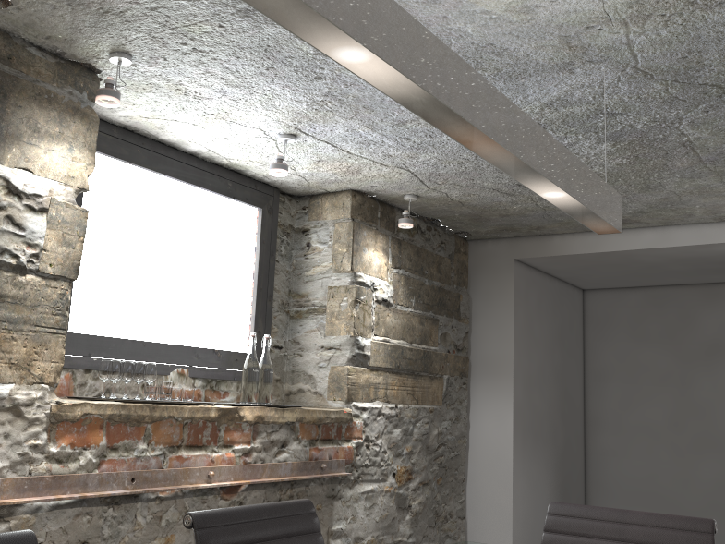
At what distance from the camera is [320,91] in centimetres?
280

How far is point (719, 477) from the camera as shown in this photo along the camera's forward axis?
5495 millimetres

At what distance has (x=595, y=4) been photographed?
2119mm

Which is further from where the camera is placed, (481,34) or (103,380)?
(103,380)

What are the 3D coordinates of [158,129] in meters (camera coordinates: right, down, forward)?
(-0.83, -0.57, 3.28)

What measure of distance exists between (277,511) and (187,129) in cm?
169

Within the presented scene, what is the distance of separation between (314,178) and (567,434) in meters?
2.88

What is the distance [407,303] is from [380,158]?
1139 millimetres

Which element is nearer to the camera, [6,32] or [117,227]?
[6,32]

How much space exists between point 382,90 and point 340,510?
279 cm

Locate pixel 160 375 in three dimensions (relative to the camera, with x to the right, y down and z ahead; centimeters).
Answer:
(-84, 43, 339)

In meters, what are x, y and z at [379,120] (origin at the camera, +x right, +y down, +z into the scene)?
(0.06, -0.57, 3.06)

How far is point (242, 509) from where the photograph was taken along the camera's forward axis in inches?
81.1

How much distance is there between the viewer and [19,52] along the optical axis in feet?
8.06

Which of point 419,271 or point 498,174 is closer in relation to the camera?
point 498,174

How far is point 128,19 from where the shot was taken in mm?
2311

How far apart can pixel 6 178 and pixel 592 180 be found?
167 cm

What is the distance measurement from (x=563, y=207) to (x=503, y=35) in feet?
1.80

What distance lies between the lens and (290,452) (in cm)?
348

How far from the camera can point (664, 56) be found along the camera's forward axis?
242 centimetres

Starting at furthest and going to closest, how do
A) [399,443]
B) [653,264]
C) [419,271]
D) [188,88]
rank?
[653,264]
[419,271]
[399,443]
[188,88]

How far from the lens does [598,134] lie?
312 centimetres

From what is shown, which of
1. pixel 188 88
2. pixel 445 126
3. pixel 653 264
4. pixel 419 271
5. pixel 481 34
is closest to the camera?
pixel 445 126
